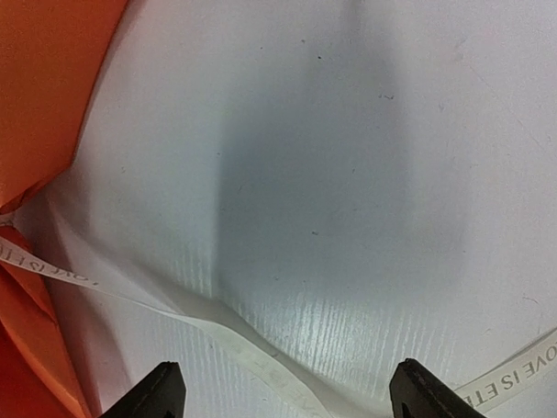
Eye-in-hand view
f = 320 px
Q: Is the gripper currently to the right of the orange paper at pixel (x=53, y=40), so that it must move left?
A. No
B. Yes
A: B. Yes
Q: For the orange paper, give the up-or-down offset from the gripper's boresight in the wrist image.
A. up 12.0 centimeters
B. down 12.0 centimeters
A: A. up 12.0 centimeters
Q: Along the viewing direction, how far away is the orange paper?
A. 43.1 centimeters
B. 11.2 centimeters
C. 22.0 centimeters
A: B. 11.2 centimeters
